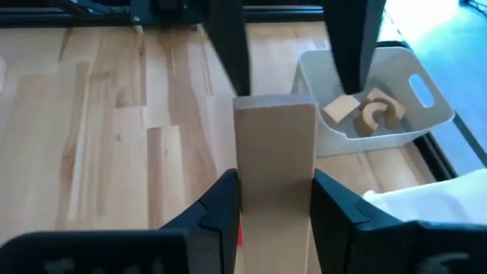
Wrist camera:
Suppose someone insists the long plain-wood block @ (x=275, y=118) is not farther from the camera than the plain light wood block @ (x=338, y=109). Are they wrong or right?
right
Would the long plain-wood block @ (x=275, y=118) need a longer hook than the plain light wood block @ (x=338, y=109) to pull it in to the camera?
no
